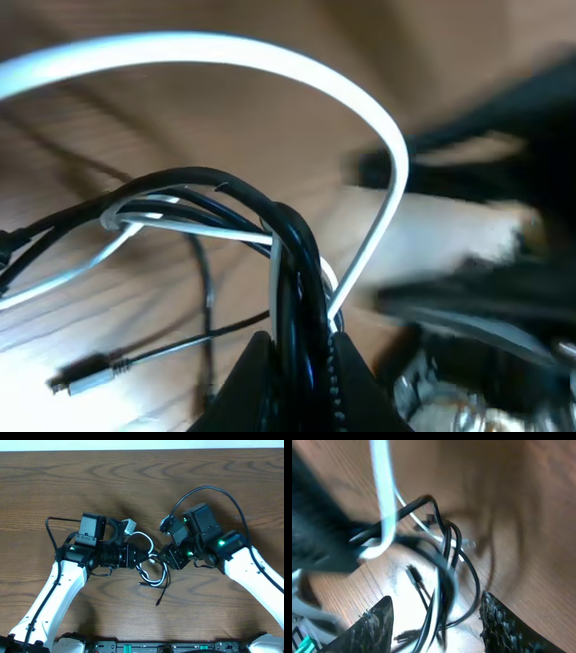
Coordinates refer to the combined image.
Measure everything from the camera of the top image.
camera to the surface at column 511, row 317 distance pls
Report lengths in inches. Depth: 3.9 in.
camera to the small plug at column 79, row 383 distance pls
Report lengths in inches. Depth: 7.9 in.
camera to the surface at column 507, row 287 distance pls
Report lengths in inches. Depth: 3.9 in.
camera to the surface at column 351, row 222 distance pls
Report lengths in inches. Depth: 14.7 in.
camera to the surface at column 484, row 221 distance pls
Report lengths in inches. Depth: 25.8 in.
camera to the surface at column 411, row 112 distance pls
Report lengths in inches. Depth: 18.0 in.
